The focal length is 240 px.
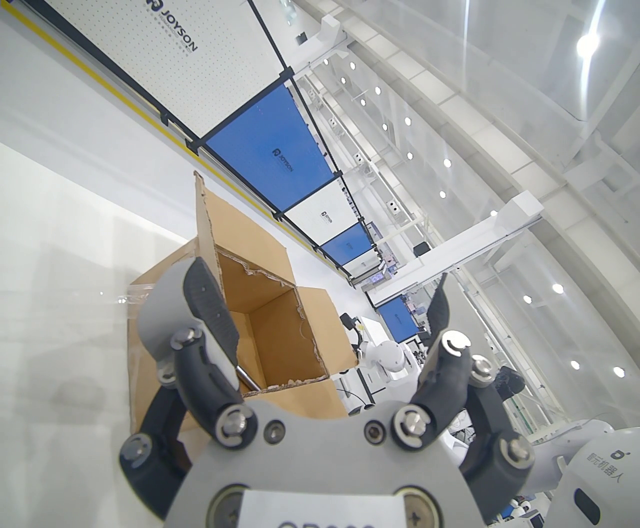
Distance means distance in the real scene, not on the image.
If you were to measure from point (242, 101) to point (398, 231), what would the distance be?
5.579 m

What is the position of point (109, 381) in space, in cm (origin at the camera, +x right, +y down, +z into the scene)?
(-28.5, 15.4, 29.7)

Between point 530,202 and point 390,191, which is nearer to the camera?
point 530,202

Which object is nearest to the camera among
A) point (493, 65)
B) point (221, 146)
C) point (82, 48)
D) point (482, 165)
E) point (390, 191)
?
point (82, 48)

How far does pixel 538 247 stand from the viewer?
5069 mm

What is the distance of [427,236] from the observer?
7.003 meters

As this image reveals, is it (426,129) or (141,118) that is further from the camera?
(426,129)

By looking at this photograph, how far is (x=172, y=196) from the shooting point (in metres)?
1.650

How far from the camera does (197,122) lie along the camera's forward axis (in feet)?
6.897

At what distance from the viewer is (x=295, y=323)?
0.565 meters

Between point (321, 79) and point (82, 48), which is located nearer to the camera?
point (82, 48)

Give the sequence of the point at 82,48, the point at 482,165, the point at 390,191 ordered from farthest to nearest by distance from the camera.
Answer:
the point at 390,191, the point at 482,165, the point at 82,48

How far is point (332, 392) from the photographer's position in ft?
1.587

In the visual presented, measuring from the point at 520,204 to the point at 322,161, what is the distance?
4.025 meters

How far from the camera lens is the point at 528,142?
14.921 ft

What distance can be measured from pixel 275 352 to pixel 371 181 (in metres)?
7.398

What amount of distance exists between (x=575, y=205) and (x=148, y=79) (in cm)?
657.0

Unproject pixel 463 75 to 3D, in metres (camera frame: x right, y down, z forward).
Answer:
(3.104, -4.274, 5.084)

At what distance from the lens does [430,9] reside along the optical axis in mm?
4808

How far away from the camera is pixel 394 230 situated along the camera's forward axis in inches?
274.89

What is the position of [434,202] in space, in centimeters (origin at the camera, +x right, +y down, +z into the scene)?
(321.7, -183.7, 699.4)

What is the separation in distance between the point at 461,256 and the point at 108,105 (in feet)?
20.980

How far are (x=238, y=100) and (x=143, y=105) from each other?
77.3cm
